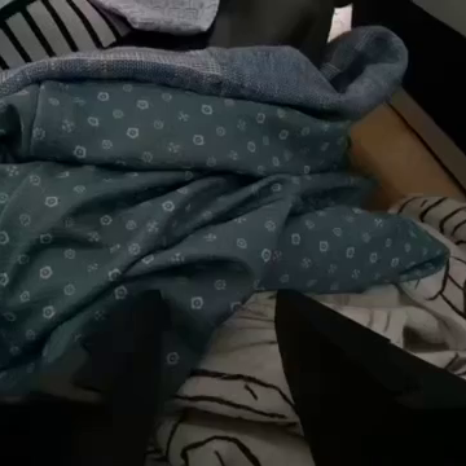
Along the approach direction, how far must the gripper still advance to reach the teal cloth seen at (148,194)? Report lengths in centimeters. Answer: ~1.6cm
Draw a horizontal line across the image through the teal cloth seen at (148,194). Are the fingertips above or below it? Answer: below
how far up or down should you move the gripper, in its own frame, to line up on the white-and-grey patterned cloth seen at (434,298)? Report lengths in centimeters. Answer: down by 3.3cm
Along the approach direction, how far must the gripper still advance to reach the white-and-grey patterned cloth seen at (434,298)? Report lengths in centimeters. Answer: ~6.2cm
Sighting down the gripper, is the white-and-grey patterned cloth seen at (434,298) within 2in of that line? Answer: no
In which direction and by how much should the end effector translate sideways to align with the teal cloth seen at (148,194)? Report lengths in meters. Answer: left by 0.018m
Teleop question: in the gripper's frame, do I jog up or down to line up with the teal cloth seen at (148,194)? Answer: up
